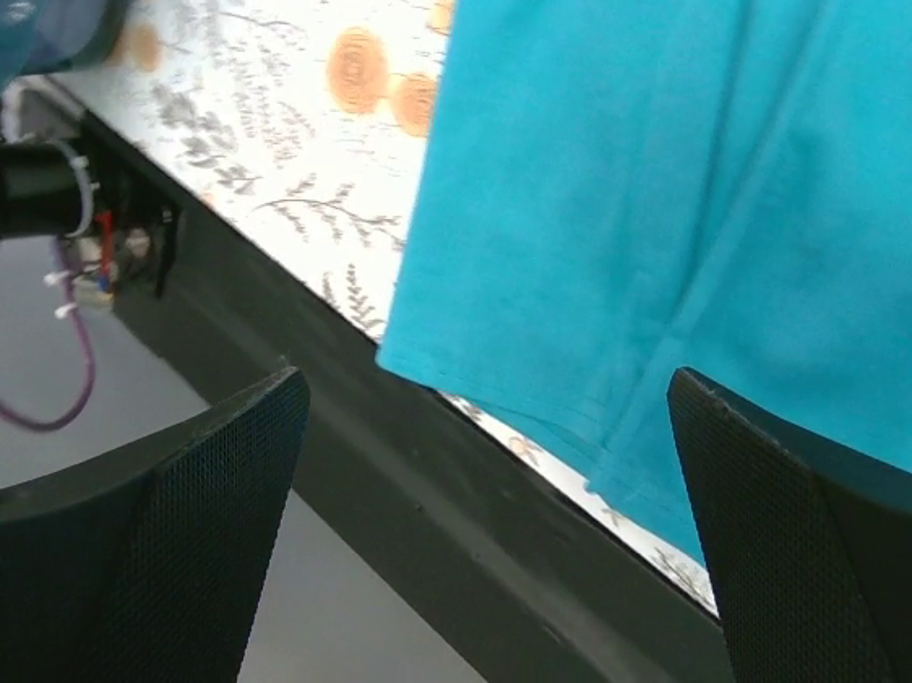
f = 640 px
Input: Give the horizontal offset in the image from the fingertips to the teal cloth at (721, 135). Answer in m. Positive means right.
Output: 0.076
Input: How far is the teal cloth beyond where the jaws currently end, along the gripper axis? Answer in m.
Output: 0.094
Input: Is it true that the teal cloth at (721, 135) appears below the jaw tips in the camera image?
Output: no
